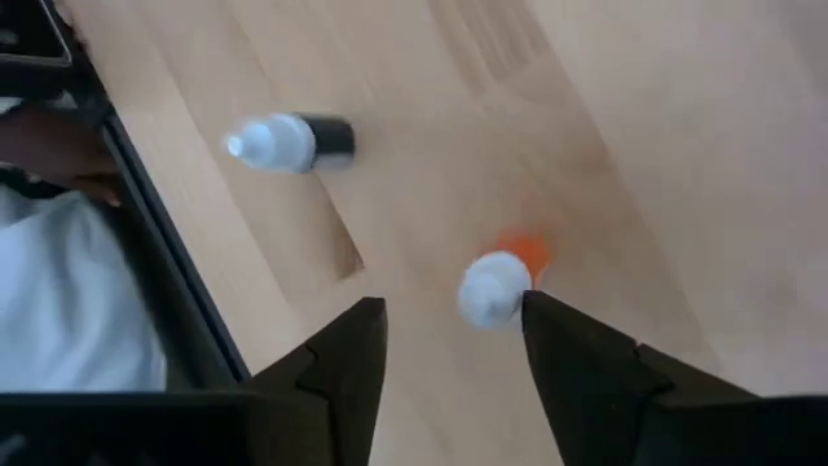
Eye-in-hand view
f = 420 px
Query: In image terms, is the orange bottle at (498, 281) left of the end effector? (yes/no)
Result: no
